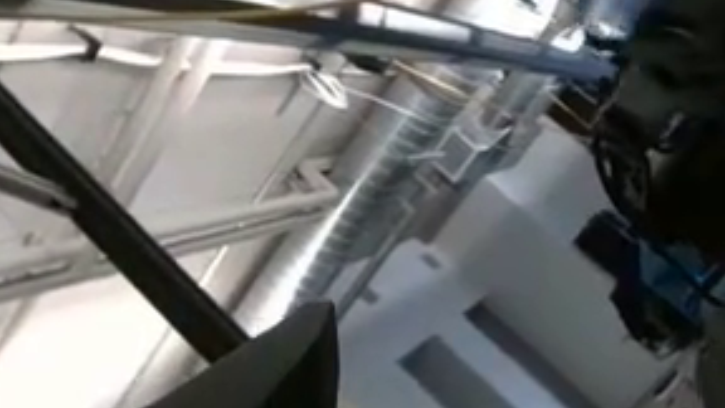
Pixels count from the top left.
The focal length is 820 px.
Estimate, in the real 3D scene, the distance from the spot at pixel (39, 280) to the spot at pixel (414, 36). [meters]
approx 1.501 meters
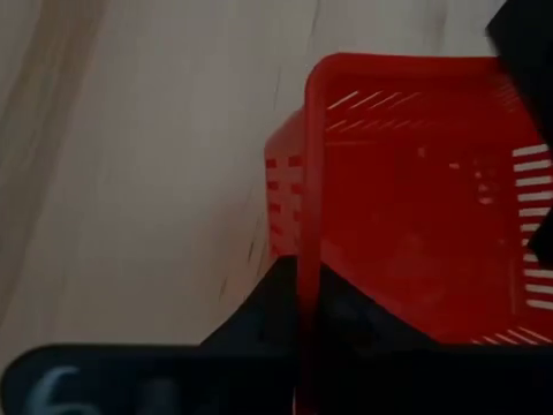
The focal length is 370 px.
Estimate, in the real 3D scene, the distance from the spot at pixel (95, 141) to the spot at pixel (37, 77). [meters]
approx 0.040 meters
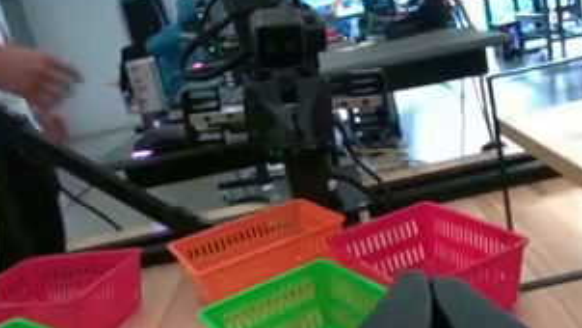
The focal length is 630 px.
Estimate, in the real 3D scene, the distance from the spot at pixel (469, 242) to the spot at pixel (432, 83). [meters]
approx 0.779 meters
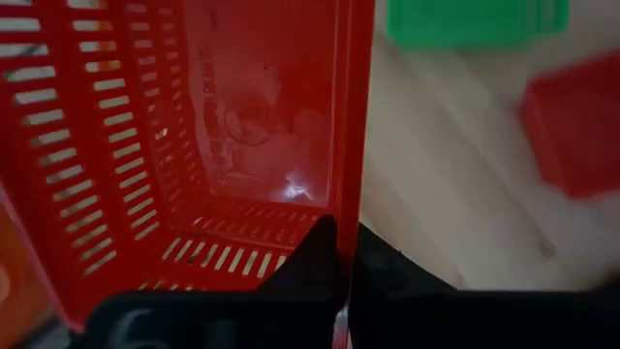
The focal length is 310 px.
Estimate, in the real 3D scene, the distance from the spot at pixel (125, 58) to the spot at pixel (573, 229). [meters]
approx 0.408 meters
